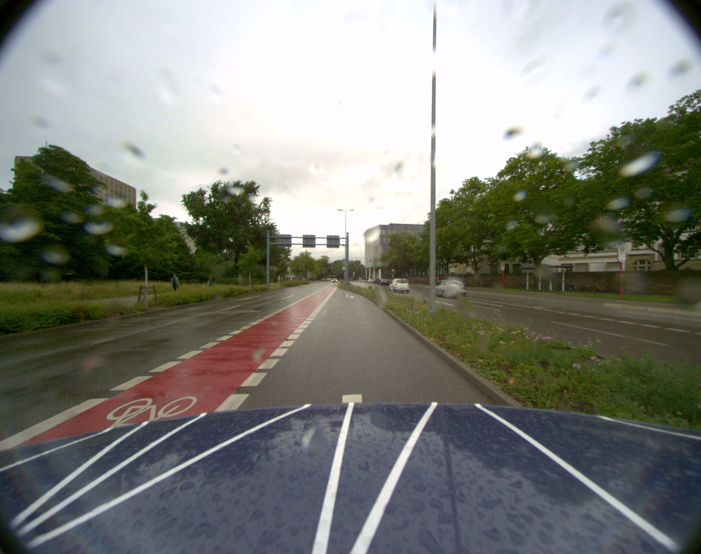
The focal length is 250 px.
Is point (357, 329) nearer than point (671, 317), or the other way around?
point (357, 329)

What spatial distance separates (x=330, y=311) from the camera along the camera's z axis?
1229cm

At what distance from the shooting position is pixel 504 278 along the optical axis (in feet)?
120

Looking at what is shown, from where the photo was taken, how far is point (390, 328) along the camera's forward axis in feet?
26.2

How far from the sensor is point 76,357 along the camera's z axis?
18.3ft

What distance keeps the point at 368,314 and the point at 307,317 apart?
2646 mm

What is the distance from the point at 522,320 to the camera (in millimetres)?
9385

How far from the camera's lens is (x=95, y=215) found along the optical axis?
61.4ft

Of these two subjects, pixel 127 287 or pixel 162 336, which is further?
pixel 127 287

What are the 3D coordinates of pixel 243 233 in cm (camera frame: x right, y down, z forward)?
(-1683, -719, 3812)

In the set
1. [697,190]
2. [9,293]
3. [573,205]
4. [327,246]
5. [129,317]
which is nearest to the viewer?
[129,317]

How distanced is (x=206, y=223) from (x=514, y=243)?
1644 inches

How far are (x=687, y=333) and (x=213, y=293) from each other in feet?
76.6

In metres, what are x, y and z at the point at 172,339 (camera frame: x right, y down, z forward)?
(-5.21, 1.73, 7.15)

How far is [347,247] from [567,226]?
2410 centimetres

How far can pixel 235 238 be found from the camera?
126 ft

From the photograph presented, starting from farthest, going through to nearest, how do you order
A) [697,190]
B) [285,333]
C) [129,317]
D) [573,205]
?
[573,205] → [697,190] → [129,317] → [285,333]

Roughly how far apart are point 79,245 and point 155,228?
11634 millimetres

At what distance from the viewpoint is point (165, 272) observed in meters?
33.1

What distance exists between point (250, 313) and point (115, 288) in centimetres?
1544

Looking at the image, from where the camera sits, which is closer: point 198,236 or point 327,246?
point 327,246

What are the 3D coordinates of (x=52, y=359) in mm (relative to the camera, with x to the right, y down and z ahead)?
(-6678, 1784, 5487)

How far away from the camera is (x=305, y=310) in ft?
42.7
